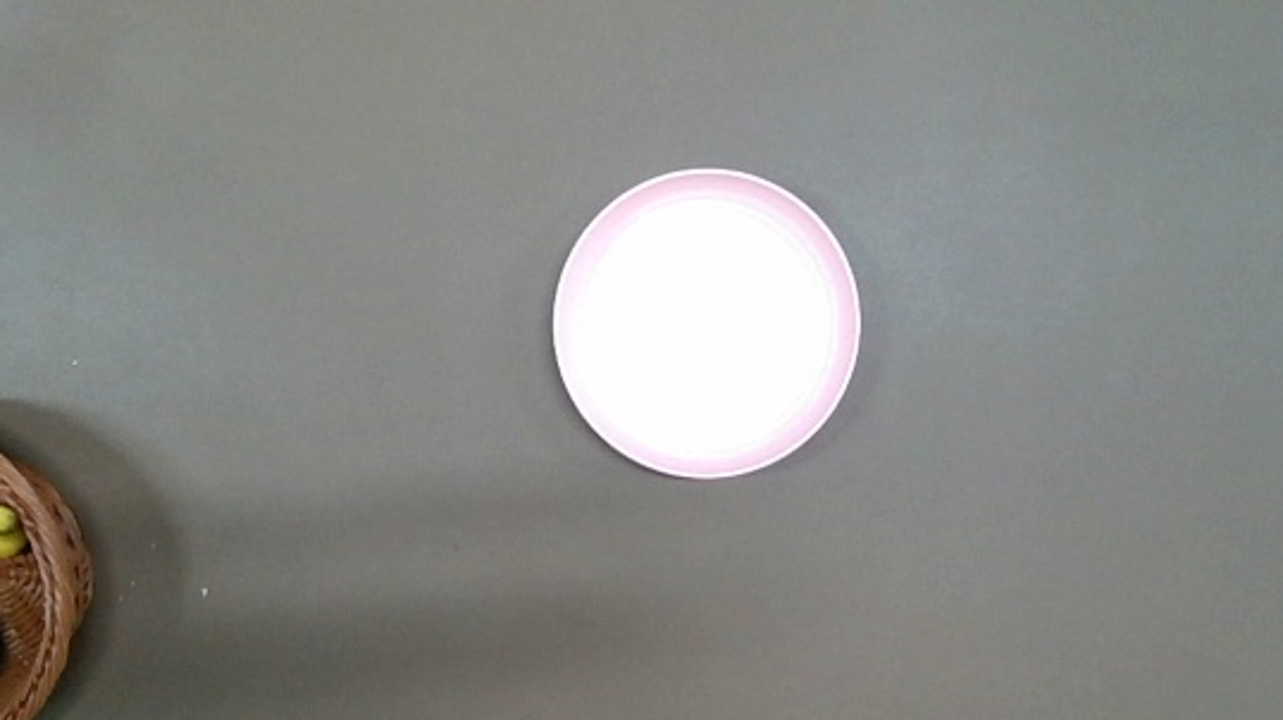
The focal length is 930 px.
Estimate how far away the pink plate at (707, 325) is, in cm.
58.9
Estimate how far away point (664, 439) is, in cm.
60.7
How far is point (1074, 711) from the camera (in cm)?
63.4
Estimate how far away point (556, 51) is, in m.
0.59
